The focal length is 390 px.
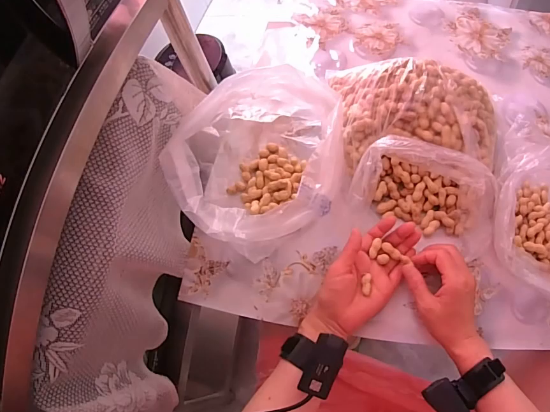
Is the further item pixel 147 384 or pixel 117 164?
pixel 147 384

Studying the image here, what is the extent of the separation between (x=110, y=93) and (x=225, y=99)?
6.90 inches

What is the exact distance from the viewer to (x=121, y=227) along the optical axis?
423mm

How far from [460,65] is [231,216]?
44.3 cm

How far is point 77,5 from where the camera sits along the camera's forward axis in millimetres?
283

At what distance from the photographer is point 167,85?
0.511 meters

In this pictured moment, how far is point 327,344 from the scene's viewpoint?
387mm

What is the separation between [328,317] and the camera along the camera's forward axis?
1.431ft

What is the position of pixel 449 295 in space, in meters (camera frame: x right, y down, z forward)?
(0.191, 0.104, 0.398)

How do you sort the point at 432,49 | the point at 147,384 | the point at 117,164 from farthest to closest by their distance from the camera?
the point at 432,49
the point at 147,384
the point at 117,164

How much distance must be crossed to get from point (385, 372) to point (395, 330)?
9.6cm

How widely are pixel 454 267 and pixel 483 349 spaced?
105 mm

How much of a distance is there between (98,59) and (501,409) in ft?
1.890

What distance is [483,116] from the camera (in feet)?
1.496

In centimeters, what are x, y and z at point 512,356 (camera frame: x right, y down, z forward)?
(33.0, 23.0, 46.0)

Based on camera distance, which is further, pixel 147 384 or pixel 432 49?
pixel 432 49

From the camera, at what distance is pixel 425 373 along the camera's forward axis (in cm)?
93.5

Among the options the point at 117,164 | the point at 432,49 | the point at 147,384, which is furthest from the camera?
the point at 432,49

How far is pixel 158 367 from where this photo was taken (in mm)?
605

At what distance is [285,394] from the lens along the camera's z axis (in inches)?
15.41

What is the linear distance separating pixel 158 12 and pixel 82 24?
15.6 cm

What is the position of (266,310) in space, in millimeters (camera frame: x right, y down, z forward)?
(-13, 134, 491)
